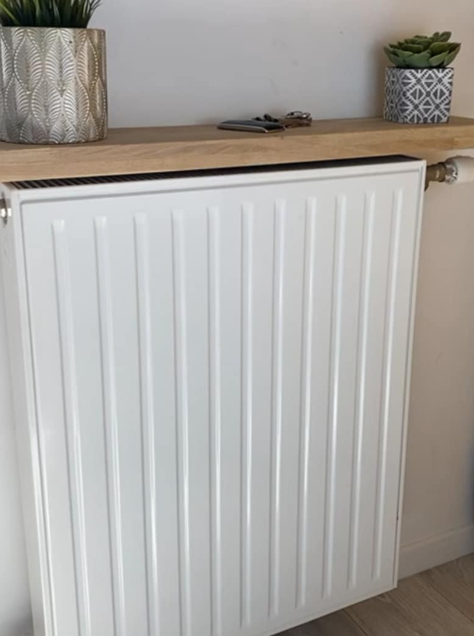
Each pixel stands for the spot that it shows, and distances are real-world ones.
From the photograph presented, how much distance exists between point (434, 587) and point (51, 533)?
2.62 ft

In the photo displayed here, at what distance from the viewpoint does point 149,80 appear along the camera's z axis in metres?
1.02

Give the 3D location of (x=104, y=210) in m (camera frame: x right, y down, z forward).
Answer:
(-0.14, -0.12, 0.88)

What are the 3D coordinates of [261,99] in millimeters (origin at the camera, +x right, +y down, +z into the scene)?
(34, -299, 1096)

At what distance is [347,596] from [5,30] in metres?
0.92

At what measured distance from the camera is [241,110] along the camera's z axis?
1.08 metres

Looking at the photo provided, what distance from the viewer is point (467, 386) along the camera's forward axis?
1441 millimetres

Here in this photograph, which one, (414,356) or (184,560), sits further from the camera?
(414,356)

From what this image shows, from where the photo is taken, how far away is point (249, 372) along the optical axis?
1.03 m

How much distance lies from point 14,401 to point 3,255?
20 cm

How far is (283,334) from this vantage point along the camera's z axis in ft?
3.41

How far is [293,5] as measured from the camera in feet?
3.55

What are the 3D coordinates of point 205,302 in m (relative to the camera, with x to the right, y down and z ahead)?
(-0.04, -0.02, 0.97)

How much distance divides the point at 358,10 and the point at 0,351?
677mm

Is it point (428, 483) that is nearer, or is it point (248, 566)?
point (248, 566)

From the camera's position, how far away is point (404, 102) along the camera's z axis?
109 cm

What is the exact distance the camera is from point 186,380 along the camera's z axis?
0.99 metres

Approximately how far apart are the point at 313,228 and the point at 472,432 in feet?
2.18

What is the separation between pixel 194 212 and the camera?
3.04 ft

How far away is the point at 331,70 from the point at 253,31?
0.14m
